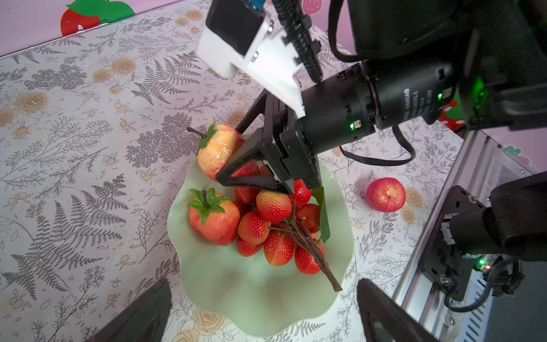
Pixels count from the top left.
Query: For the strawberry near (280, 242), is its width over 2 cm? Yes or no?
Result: yes
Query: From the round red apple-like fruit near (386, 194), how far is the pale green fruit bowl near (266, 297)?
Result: 22.5 cm
